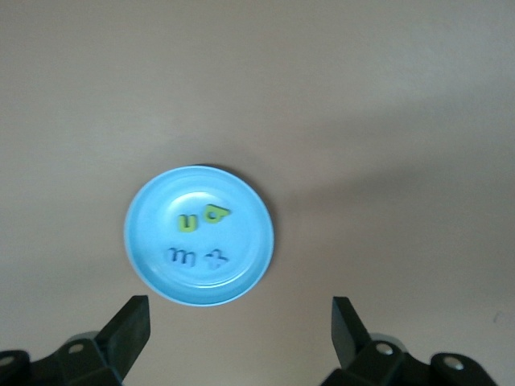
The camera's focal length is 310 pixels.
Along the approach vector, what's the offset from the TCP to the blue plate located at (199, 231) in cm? 27.7 cm
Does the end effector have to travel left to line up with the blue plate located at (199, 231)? Yes
